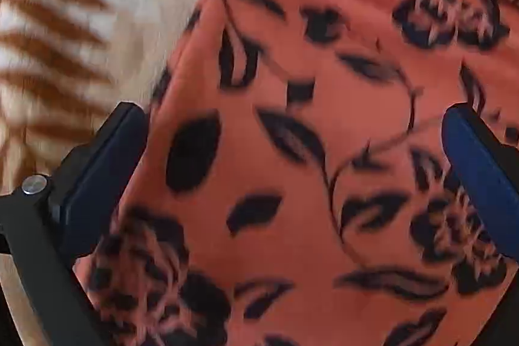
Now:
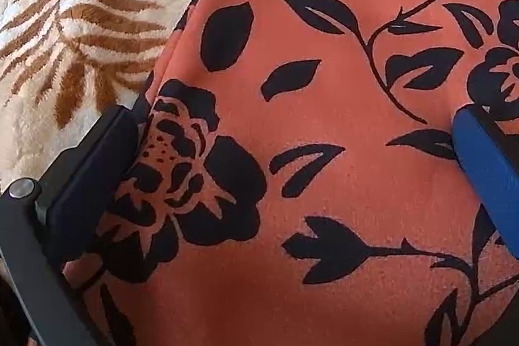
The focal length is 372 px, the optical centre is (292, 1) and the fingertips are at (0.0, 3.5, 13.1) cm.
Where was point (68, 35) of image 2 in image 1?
[11, 116]
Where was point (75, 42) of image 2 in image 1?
[20, 129]
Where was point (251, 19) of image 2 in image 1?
[219, 134]
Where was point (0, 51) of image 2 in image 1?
out of view
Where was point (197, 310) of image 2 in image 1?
out of view
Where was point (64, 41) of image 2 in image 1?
[7, 123]
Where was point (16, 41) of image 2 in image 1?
out of view
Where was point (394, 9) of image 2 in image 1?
[361, 144]
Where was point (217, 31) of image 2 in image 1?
[183, 149]
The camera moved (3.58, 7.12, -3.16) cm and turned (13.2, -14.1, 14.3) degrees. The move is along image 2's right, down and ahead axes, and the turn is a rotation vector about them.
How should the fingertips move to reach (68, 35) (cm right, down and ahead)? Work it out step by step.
Same point in image 1: (11, 116)
Lens distortion: too large to triangulate
Depth by eye ≈ 13.9 cm
Right of the camera ≈ -9.7 cm
Down from the camera ≈ 1.5 cm
From the fingertips = (right, down, depth) - fingertips = (-9.7, 1.5, 13.9) - (0.0, 3.5, 13.1) = (-9.7, -2.0, 0.8) cm
Between the fingers? no
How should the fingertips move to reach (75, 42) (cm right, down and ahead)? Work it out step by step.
Same point in image 1: (20, 129)
Lens distortion: too large to triangulate
Depth by eye ≈ 13.6 cm
Right of the camera ≈ -9.1 cm
Down from the camera ≈ 1.7 cm
From the fingertips = (right, down, depth) - fingertips = (-9.1, 1.7, 13.6) - (0.0, 3.5, 13.1) = (-9.1, -1.8, 0.5) cm
Between the fingers? no
